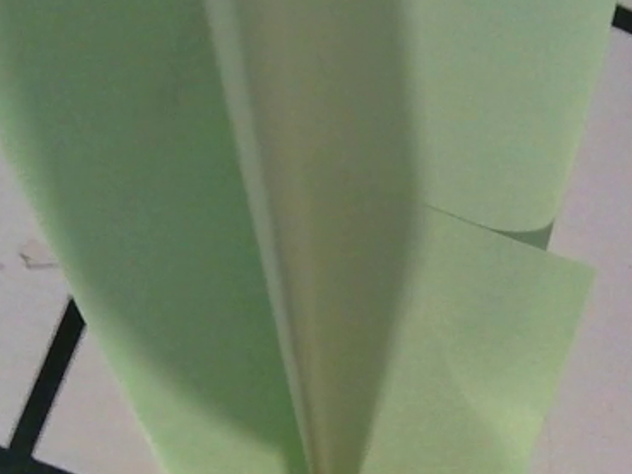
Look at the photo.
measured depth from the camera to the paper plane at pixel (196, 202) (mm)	101
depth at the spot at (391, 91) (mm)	104
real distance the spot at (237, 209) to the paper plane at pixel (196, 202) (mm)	6
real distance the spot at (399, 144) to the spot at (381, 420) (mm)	42
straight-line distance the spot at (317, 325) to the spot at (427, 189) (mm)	27
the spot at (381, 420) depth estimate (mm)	101
